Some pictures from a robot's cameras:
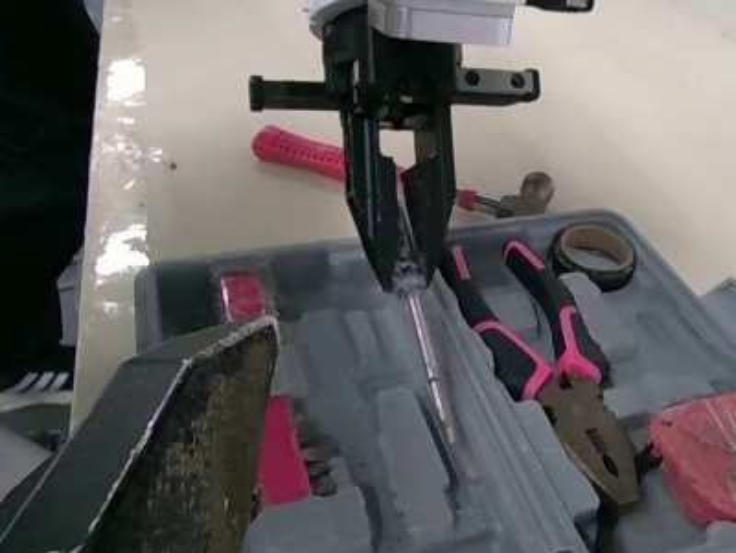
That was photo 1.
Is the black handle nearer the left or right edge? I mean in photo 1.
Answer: Right
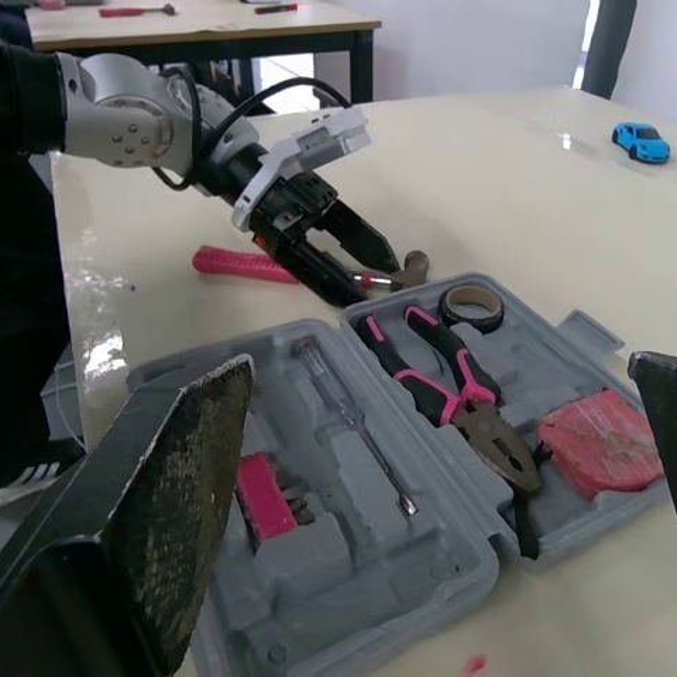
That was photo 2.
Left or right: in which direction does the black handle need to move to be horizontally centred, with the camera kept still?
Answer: Left
